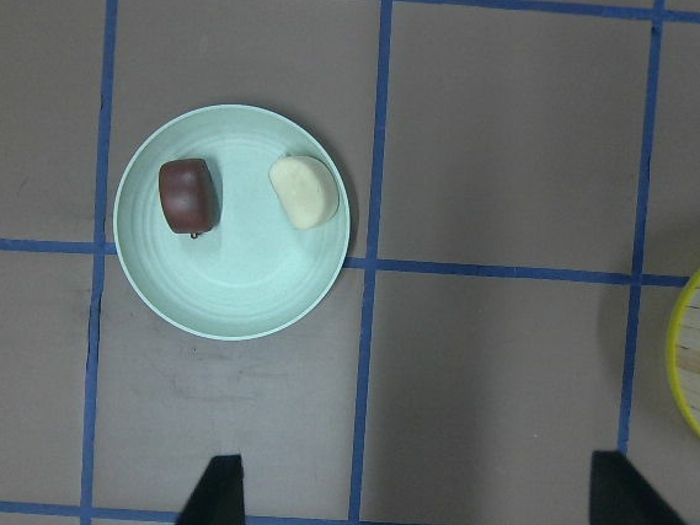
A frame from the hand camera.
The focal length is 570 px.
Tell me the distance from the viewpoint to the spot at column 190, row 194. Reply in plain English.
Looks like 0.47 meters.
Estimate the distance from the camera to the spot at column 304, row 192. Reply in plain English.
Approximately 0.47 meters.
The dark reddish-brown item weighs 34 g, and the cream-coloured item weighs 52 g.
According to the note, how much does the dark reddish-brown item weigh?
34 g
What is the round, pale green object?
It is a shallow plate or dish.
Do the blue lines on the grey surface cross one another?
Yes, the blue lines cross to form a grid.
how far is the plate at column 231, row 292 from the spot at column 190, row 194 in real life
Reply in plain English.
Best guess: 0.10 meters.
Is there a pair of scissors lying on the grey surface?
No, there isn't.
